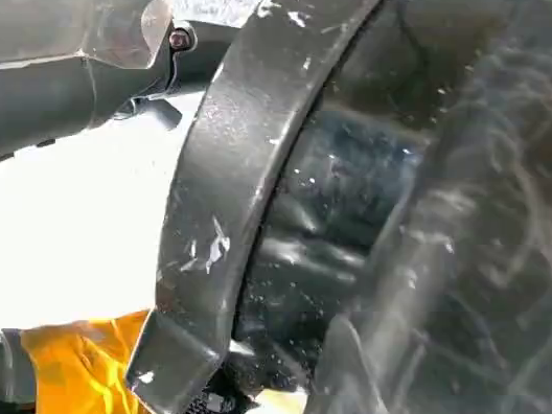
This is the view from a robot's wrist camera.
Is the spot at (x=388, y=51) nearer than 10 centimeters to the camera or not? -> Yes.
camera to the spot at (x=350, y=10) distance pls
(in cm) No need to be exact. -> About 7 centimeters.
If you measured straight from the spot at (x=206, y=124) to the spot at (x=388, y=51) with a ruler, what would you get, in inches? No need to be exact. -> About 1 inch.
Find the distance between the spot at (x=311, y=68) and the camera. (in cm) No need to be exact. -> About 7 centimeters.
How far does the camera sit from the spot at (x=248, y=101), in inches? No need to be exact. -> About 3 inches.
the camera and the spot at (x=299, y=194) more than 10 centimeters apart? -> No.
